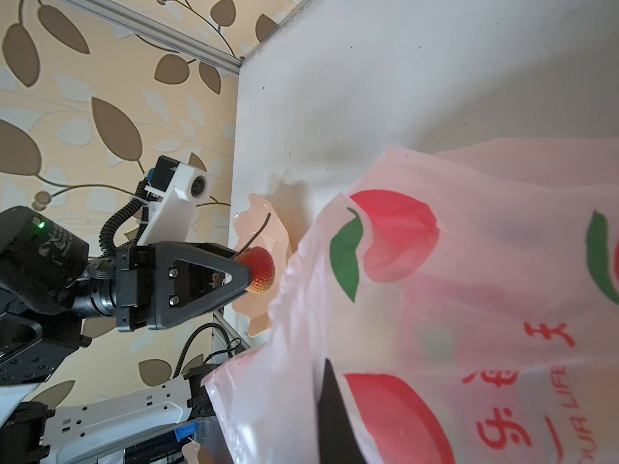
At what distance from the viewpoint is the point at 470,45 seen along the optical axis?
258 mm

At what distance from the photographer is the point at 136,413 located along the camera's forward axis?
0.425 meters

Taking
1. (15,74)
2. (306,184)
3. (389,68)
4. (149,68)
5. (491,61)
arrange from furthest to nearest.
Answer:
(149,68), (15,74), (306,184), (389,68), (491,61)

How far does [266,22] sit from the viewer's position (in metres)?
0.637

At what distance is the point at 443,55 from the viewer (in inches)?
10.95

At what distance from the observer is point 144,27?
2.197ft

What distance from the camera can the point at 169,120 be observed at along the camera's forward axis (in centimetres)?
75.2

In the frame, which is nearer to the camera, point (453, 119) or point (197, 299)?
point (197, 299)

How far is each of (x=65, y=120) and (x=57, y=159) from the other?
9.0 centimetres

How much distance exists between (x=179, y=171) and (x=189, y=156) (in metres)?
0.612

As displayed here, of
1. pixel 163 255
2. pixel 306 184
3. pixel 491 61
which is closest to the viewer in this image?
pixel 163 255

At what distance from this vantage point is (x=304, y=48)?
0.479m

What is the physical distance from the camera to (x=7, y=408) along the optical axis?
258mm

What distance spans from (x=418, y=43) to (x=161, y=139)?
709mm

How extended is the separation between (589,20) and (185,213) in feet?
1.212

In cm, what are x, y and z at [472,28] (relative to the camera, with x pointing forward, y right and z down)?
(25.7, 16.2, -18.9)

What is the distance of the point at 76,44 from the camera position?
0.614 metres

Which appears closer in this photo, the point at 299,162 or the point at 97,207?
the point at 299,162

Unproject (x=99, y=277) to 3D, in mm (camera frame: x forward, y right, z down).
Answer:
(239, -193, 39)

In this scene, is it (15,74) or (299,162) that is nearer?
(299,162)

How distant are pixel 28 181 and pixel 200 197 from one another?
0.627 meters

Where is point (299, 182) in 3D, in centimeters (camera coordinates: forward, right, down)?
(47.5, -1.7, -8.5)

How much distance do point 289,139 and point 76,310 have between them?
39.9cm
